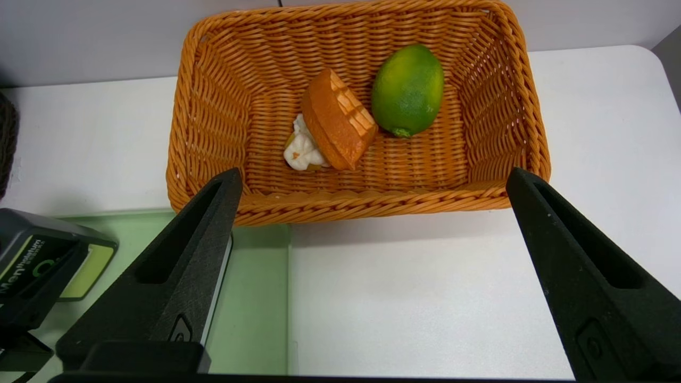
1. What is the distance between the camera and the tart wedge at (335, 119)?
28.0 centimetres
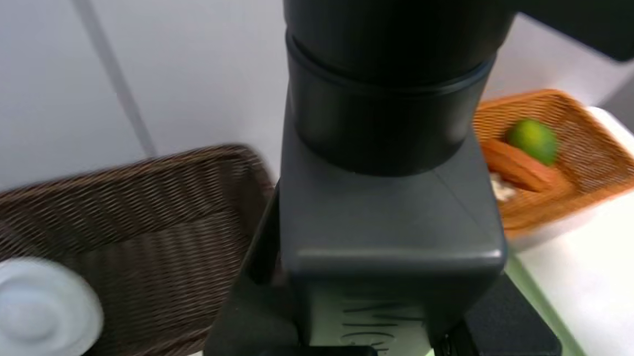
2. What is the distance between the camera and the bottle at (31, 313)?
31.4 centimetres
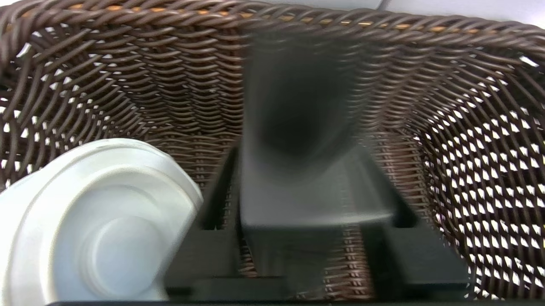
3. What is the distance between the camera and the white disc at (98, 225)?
11.8 centimetres
